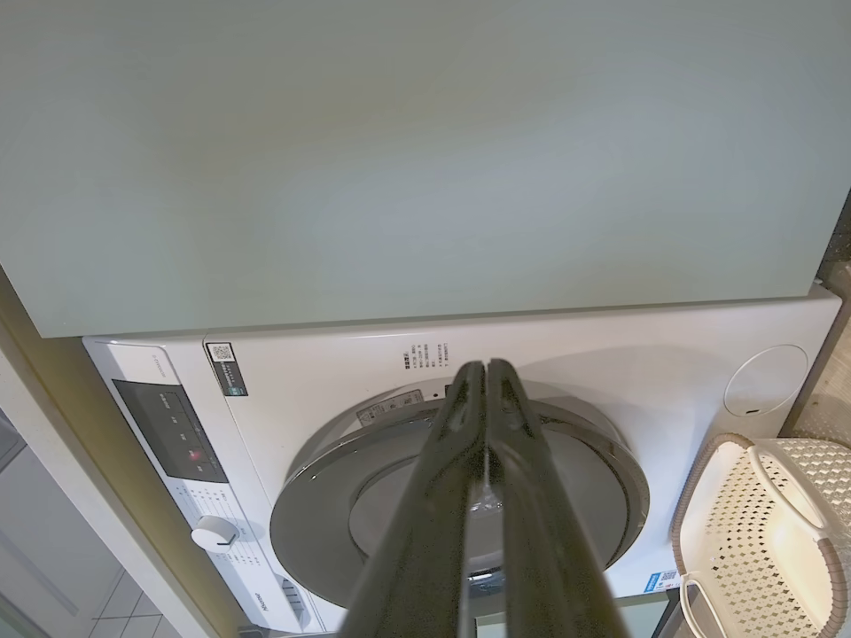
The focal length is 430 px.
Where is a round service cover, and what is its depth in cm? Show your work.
Pixel: (765, 380)
Edges: (724, 405), (807, 357)
Apparent span = √((807 − 724)² + (405 − 357)²) = 96 px
True span ≈ 11.1 cm
Depth = focal length × true span ÷ apparent span = 430 × 11.1 ÷ 96 = 49.7 cm
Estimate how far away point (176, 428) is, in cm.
46.3
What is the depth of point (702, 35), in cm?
32.5
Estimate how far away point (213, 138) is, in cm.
32.0
